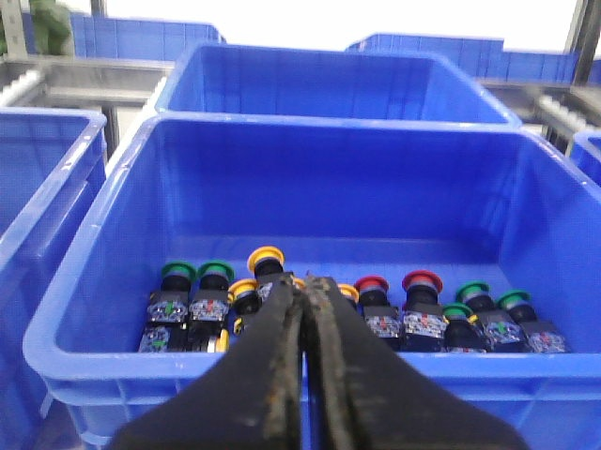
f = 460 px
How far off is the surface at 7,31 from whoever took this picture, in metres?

1.228 meters

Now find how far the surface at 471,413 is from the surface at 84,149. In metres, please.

0.426 meters

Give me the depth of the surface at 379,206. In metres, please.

0.566 meters

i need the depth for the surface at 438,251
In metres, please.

0.584 meters

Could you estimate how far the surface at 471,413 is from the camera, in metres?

0.064 meters

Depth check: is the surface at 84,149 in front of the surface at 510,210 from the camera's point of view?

Yes

